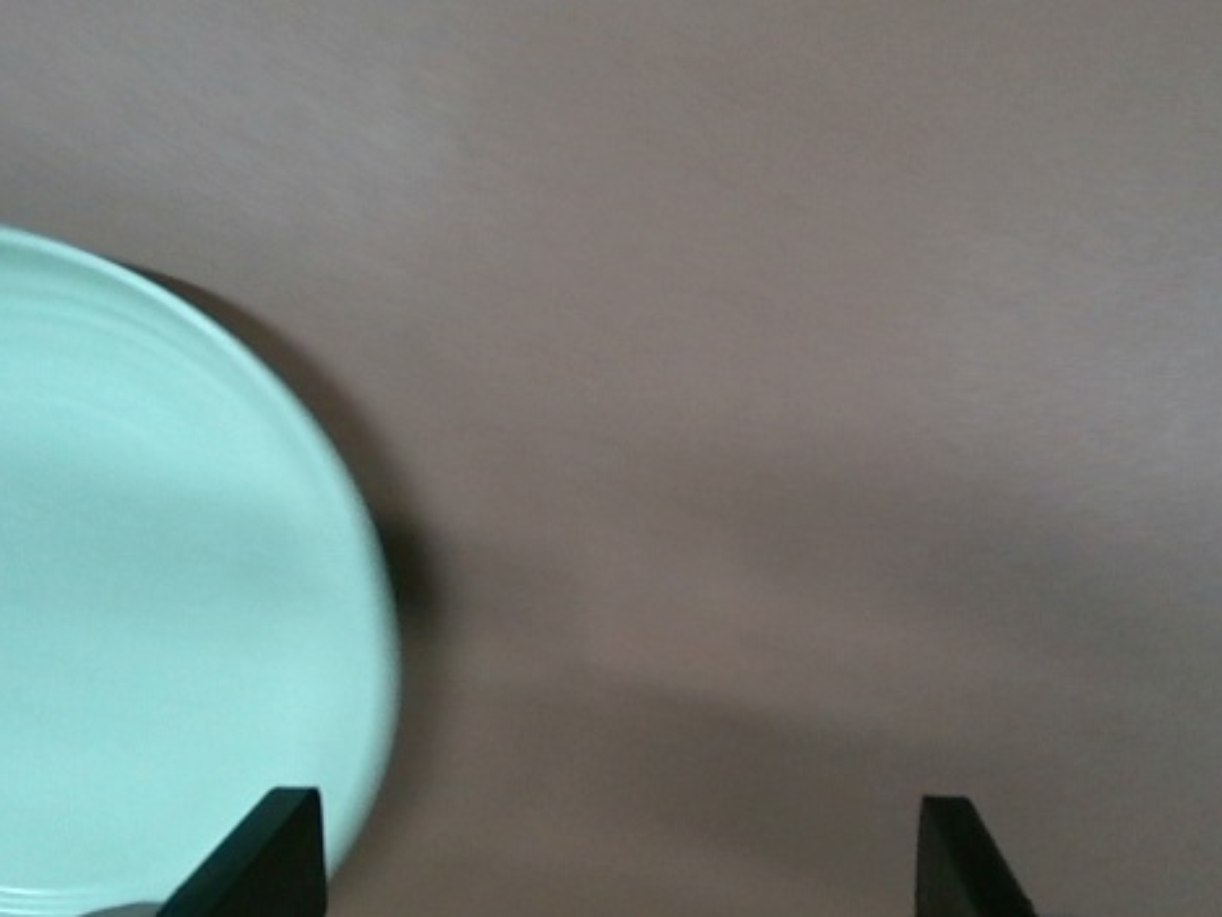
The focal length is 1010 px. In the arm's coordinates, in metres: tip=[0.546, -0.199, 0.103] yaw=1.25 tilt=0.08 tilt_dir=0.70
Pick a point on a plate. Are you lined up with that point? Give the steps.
Plate: at (82, 590)
Going straight down, the gripper lands at: (619, 653)
Offset right in the picture ≈ -0.137 m
Offset up in the picture ≈ 0.023 m
Picture right, in the arm's axes = (cos(yaw), sin(yaw)) = (cos(1.25), sin(1.25)) = (0.315, 0.949)
Picture up, in the arm's axes = (-sin(yaw), cos(yaw)) = (-0.949, 0.315)
Move = offset right × picture right + offset up × picture up = -0.137 × (0.315, 0.949) + 0.023 × (-0.949, 0.315) = (-0.065, -0.123) m
Goal = tip + move = (0.546, -0.199) + (-0.065, -0.123) = (0.481, -0.322) m
Length of the move = √((-0.065)² + (-0.123)²) = 0.139 m
Lined up (within 0.02 m)? 0.139 ≥ 0.02, so no
